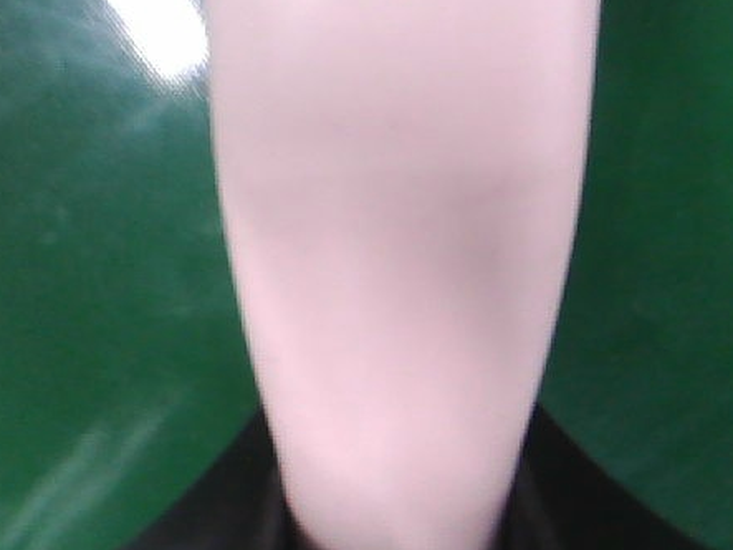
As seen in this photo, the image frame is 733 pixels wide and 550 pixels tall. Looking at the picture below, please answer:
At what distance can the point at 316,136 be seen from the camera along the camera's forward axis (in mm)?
77

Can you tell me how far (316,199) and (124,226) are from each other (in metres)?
0.114

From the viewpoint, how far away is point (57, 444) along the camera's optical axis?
0.655ft

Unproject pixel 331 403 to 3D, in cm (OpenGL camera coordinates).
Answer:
(-0.4, -1.4, -9.0)

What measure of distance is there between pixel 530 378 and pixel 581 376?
0.305ft

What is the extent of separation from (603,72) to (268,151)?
10.6cm

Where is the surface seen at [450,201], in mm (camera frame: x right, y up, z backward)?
(8, 7, -80)

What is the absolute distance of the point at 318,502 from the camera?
9.8cm

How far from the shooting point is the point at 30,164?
0.180 m

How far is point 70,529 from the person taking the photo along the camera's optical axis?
0.206 m

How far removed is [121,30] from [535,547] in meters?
0.137

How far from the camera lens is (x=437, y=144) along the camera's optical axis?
0.255ft

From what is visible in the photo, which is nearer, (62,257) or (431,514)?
(431,514)

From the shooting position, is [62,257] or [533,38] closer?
[533,38]

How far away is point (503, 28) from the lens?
0.247 feet

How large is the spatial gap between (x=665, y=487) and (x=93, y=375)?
0.135m

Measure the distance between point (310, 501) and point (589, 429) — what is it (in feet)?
0.338

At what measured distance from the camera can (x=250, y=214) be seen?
0.269 ft

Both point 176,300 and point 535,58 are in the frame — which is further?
point 176,300

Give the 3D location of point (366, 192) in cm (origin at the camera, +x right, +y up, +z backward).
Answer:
(0.0, 0.8, -7.9)

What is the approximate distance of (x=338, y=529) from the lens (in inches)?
3.77
